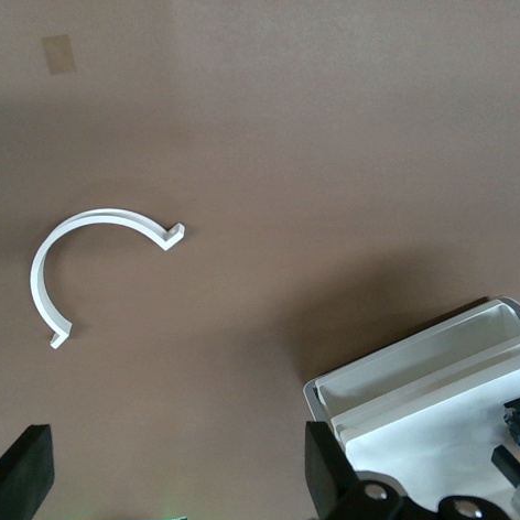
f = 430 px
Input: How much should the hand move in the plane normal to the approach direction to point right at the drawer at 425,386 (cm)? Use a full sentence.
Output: To line the gripper up with the drawer at 425,386 in its own frame, it should move 24.7 centimetres to the right and 9.1 centimetres down.
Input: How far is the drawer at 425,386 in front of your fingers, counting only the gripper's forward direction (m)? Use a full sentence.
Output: Measured along the approach axis, the fingertips are short of the drawer at 425,386 by 0.292 metres.
